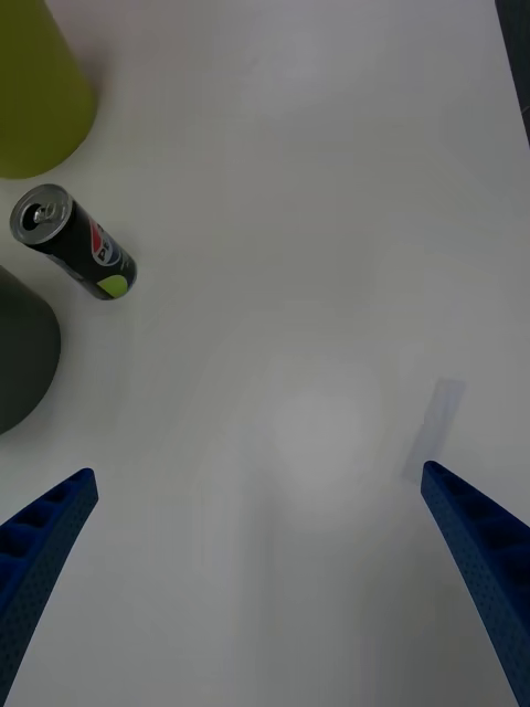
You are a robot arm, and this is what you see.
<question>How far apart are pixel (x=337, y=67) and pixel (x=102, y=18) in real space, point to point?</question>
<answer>32.6 cm</answer>
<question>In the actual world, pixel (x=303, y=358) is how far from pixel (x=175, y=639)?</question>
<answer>23.1 cm</answer>
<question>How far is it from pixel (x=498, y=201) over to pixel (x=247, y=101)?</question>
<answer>26.7 cm</answer>
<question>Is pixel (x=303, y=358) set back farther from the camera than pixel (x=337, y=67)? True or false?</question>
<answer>false</answer>
